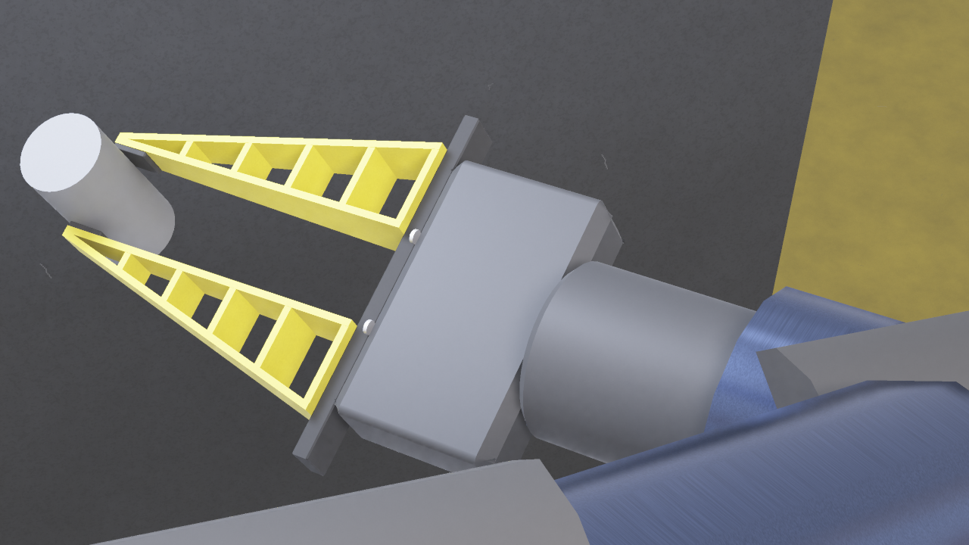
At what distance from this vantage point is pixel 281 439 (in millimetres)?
1277

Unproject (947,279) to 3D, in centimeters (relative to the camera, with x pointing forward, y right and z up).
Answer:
(229.1, 53.4, -0.8)

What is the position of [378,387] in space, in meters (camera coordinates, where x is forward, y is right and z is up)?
(0.623, -0.033, -0.036)

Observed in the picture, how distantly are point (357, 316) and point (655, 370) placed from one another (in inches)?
25.63

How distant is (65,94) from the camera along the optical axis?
3.369ft

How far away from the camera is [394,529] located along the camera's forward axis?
0.342 metres

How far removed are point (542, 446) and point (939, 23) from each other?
1.446 metres

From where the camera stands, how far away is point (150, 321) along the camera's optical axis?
3.818ft

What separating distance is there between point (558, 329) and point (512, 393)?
0.029m

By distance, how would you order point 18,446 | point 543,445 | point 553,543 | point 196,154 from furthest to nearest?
1. point 543,445
2. point 18,446
3. point 196,154
4. point 553,543

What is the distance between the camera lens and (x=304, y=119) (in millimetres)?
1091

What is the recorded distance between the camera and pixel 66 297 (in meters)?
1.129

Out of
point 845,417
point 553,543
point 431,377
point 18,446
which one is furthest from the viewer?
point 18,446

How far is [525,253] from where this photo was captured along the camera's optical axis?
2.060 ft

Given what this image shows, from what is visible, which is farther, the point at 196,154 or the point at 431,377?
the point at 196,154

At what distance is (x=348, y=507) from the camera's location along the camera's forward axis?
1.152 feet

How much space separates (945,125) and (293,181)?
1927 mm

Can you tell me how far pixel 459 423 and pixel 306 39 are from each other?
1.583 ft

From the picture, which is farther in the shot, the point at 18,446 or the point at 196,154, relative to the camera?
the point at 18,446

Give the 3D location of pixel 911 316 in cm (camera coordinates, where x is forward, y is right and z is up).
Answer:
(224.8, 48.3, -5.0)

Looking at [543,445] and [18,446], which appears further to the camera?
[543,445]

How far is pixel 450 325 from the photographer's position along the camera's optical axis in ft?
2.050

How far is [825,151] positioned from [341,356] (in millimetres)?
1868
